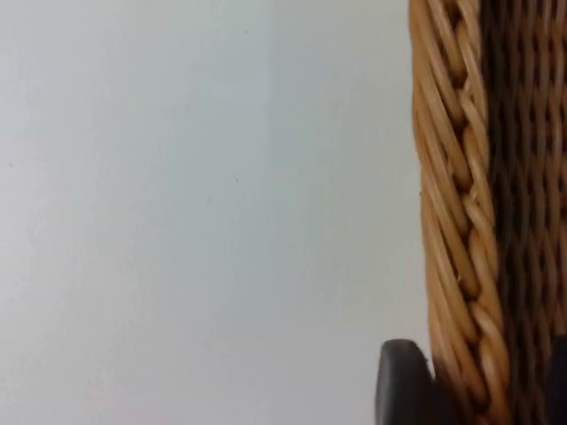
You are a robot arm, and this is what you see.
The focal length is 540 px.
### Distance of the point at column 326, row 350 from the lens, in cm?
18.5cm

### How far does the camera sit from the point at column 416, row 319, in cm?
18.9cm

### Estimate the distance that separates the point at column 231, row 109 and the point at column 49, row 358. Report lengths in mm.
104mm

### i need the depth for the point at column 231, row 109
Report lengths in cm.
19.8cm

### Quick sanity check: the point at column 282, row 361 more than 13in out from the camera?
no

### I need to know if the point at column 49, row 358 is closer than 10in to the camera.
yes

